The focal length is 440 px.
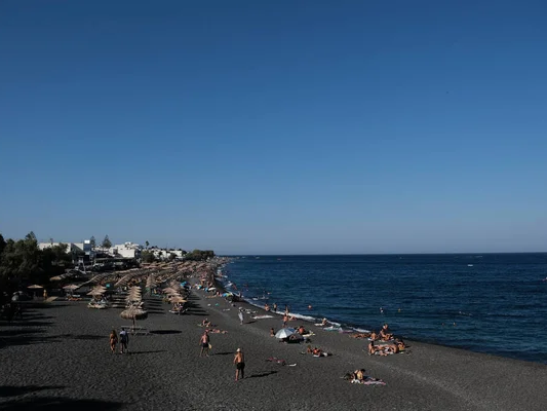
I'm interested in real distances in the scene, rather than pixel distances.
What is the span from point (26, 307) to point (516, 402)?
118 feet

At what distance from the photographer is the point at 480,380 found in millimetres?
19952

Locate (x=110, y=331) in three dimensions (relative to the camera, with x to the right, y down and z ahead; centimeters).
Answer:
(-1035, 798, 2744)

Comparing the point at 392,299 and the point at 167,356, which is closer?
the point at 167,356

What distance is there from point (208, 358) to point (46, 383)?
7.87 meters

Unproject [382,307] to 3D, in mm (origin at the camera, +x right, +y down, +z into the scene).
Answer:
(11965, 11279, 48589)

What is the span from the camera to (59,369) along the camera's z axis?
17.9m

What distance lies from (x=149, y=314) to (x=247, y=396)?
23.5 m

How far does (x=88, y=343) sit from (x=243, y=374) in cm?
994

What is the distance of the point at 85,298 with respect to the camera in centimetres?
4571

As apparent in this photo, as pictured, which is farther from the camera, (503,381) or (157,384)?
(503,381)

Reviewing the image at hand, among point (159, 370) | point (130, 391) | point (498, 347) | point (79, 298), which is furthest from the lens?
point (79, 298)

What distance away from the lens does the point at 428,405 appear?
16108 millimetres

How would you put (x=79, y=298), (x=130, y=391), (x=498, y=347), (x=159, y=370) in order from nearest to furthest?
(x=130, y=391) → (x=159, y=370) → (x=498, y=347) → (x=79, y=298)

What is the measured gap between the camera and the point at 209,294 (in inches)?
2385

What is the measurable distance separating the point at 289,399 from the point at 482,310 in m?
37.1

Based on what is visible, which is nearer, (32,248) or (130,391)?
(130,391)

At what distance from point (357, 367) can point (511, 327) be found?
2190 centimetres

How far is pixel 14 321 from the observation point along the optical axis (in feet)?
95.3

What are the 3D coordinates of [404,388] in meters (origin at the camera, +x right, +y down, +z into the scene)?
(5.37, 7.51, 18.08)

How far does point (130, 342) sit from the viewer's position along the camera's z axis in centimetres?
2467

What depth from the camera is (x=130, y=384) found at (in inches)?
650

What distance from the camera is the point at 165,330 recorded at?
1162 inches
